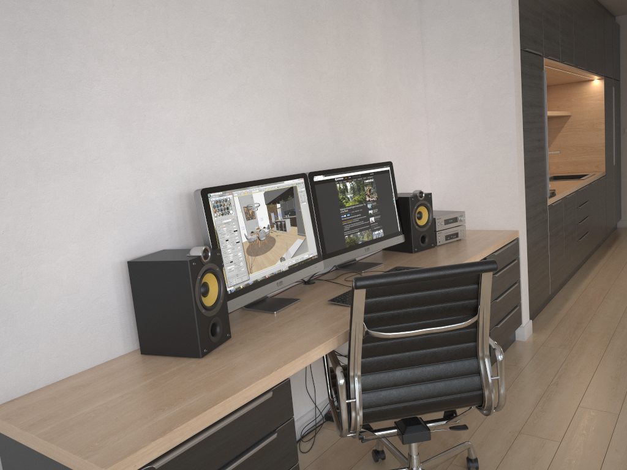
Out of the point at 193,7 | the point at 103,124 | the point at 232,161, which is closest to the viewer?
the point at 103,124

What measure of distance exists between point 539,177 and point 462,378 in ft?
8.15

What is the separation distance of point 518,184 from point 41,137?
284 centimetres

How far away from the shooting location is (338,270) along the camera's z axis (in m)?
2.86

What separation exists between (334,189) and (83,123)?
1259mm

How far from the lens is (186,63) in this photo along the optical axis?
2069 millimetres

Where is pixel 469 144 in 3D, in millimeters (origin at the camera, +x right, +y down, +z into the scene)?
(1039, -606, 3621)

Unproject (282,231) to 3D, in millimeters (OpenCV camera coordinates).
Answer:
(-132, -17, 2314)

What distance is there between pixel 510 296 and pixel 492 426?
1.04 metres

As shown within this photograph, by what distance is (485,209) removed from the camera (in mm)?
3634

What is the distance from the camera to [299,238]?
7.94 ft

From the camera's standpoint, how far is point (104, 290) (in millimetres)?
1806

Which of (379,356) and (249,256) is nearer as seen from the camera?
(379,356)

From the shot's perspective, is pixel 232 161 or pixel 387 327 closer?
pixel 387 327

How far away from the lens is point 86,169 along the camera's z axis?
175 centimetres

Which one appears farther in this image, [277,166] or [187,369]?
[277,166]

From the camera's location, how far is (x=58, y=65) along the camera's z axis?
1.67 meters

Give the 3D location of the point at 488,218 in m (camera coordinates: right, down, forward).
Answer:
(1.17, -0.11, 3.63)

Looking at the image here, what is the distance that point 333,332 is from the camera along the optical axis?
1891mm

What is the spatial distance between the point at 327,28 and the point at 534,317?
2.62 m

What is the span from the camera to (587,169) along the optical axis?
626cm

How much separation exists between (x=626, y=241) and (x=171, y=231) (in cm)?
603

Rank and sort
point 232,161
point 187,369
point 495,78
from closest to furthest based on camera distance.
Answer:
1. point 187,369
2. point 232,161
3. point 495,78
